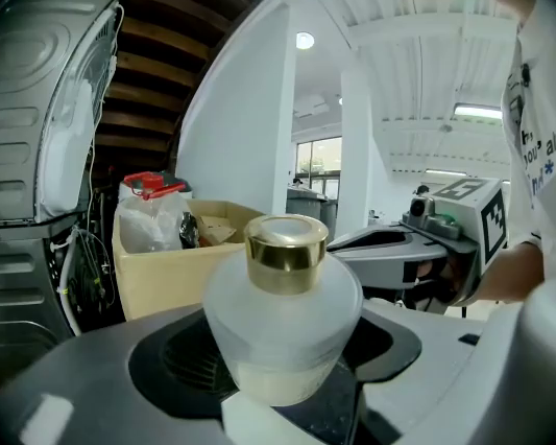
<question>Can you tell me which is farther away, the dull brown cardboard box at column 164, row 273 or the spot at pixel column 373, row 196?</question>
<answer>spot at pixel column 373, row 196</answer>
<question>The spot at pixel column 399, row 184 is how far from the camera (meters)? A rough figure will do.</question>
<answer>4.9</answer>
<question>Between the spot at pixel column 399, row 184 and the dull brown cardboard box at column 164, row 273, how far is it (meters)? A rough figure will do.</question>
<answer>6.8</answer>
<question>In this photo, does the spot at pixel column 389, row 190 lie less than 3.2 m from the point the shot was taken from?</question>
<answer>No.</answer>
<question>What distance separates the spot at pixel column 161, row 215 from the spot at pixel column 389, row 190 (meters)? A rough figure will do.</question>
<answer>6.7</answer>
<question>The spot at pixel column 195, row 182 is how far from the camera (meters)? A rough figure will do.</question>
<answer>1.4</answer>
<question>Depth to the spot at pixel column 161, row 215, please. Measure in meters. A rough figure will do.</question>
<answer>0.4</answer>
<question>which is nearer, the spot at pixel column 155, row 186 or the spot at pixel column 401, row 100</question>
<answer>spot at pixel column 155, row 186</answer>
